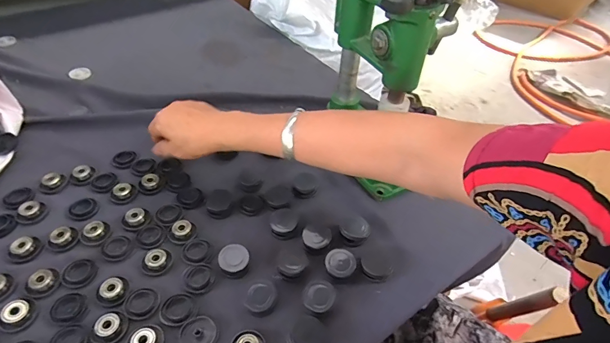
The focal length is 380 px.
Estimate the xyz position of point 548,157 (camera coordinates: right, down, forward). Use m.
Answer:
(0.157, -0.009, 0.244)

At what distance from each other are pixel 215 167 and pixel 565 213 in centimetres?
39.7

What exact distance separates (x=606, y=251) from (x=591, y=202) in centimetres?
3.2

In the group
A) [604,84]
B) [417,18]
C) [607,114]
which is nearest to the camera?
[417,18]

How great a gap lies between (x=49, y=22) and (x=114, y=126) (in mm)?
512

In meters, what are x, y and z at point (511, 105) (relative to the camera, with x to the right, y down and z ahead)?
(0.856, -0.274, 1.561)

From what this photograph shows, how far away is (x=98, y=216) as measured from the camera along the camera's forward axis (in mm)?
459

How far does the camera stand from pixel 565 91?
5.350 feet

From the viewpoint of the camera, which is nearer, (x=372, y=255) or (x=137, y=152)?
(x=372, y=255)

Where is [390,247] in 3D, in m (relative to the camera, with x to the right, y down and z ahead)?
(0.101, 0.090, 0.447)

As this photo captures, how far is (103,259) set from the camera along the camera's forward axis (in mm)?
416

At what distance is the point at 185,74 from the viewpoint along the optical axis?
0.686 metres

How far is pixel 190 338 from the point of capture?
36.1 centimetres

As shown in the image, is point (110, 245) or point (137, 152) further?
point (137, 152)

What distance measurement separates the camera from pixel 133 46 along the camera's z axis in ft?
2.472

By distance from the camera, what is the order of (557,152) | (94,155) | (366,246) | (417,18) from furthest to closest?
1. (94,155)
2. (366,246)
3. (417,18)
4. (557,152)

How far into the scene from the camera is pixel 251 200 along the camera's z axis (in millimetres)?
488

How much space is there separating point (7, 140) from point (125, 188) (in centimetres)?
19.4

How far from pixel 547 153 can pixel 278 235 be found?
0.957ft

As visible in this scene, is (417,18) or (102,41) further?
(102,41)

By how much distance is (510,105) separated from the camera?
5.117 feet

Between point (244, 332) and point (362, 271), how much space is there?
0.460 ft

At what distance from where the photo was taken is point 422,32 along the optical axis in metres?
0.412
